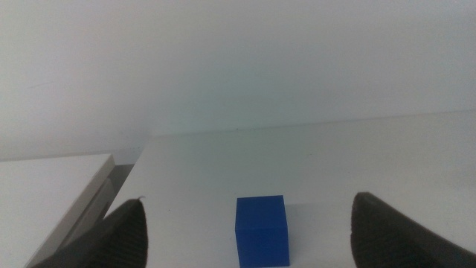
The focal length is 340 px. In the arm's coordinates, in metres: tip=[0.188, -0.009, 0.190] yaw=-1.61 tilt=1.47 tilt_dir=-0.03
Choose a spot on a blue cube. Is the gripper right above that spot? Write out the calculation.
Blue cube: at (261, 230)
Spot straight below the gripper: below the image
Gap right in the image: about 0.009 m
Gap up in the image: about 0.145 m
Image right, in the arm's axes = (cos(yaw), sin(yaw)) = (cos(-1.61), sin(-1.61)) = (-0.039, -0.999)
Image up, in the arm's axes = (-sin(yaw), cos(yaw)) = (0.999, -0.039)
Move = gap right * image right + gap up * image up = 0.009 * (-0.039, -0.999) + 0.145 * (0.999, -0.039) = (0.145, -0.015) m
Goal = tip + move = (0.188, -0.009) + (0.145, -0.015) = (0.333, -0.024) m
Distance to move = sqrt(0.145^2 + (-0.015)^2) = 0.146 m
Lined up (within 0.02 m)? 0.146 >= 0.02, so no
